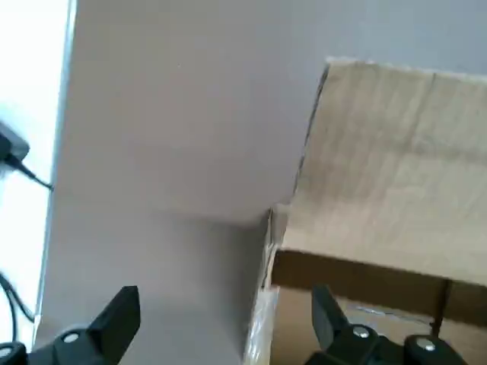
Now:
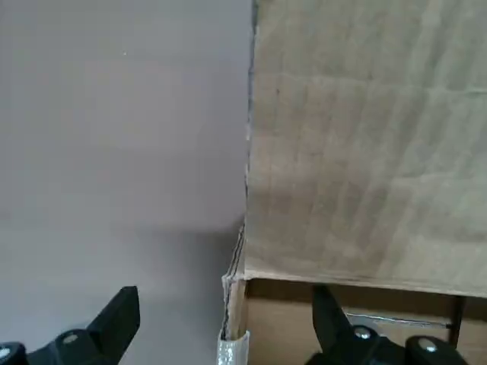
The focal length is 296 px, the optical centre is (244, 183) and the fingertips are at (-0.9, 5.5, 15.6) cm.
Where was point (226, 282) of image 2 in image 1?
[268, 250]
